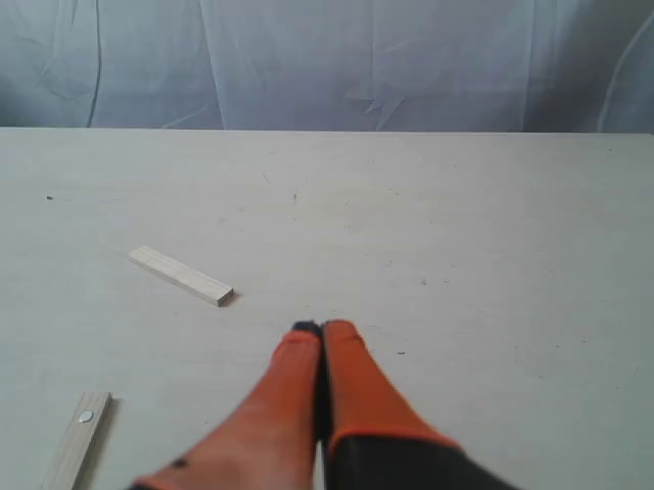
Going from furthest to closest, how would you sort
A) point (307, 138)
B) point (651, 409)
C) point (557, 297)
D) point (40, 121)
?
point (40, 121) → point (307, 138) → point (557, 297) → point (651, 409)

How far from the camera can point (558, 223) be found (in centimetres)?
48.0

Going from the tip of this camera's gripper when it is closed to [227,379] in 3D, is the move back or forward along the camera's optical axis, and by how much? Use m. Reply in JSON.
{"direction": "forward", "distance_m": 0.215}

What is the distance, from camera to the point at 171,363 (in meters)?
0.349

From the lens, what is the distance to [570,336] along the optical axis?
1.180 ft

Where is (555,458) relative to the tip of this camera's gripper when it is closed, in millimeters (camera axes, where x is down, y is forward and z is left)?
(99, 164, -129)

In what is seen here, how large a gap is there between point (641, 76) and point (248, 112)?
557mm

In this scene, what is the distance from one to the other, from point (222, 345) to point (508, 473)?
0.199 m

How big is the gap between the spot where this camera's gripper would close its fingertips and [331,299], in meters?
0.279

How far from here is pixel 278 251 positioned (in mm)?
454

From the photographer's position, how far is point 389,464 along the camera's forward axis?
64 millimetres

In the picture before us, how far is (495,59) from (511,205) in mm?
282

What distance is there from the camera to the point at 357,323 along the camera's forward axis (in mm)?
375

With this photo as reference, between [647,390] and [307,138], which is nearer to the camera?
[647,390]

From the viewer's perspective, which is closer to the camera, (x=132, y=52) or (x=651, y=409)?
(x=651, y=409)

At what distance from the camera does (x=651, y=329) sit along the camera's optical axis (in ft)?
1.191

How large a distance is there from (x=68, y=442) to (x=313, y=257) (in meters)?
0.225

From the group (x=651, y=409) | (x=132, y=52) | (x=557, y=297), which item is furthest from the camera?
(x=132, y=52)

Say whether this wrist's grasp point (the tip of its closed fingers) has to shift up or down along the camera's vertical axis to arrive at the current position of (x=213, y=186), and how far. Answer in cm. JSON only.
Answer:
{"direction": "up", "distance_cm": 7.4}

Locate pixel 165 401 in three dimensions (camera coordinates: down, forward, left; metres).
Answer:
(0.113, 0.322, 0.102)

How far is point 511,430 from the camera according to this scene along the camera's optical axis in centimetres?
29.9

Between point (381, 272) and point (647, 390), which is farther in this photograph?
point (381, 272)

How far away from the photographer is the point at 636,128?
0.733 meters

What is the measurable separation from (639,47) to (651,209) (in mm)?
297

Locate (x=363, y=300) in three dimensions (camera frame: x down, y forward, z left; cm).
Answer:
(6.0, 39.6, -3.0)

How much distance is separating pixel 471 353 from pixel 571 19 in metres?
0.518

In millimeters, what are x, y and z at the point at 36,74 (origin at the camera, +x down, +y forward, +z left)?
(-238, 803, 457)
